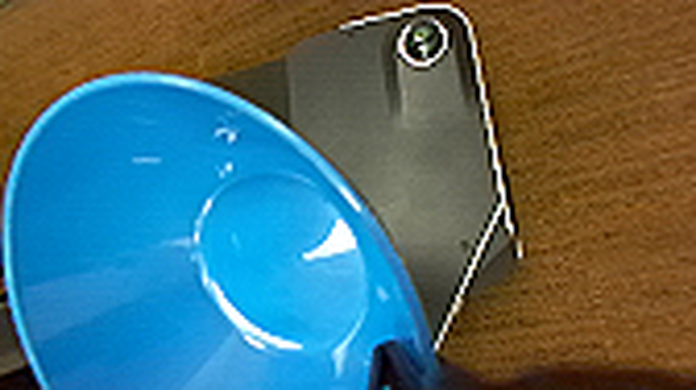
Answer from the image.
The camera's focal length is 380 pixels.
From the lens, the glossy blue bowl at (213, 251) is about 7.8 in away.
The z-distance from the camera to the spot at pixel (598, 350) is 20.5 in.
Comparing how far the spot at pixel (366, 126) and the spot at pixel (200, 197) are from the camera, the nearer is the spot at pixel (200, 197).
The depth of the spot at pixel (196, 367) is 7.2 in.
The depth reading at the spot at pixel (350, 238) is 6.6 in.
